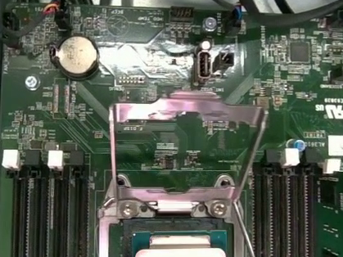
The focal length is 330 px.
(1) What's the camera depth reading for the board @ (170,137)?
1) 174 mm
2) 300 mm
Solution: 1)
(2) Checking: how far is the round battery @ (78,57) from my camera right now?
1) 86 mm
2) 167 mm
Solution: 2)
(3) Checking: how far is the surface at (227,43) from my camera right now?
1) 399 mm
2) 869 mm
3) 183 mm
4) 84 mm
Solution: 3)
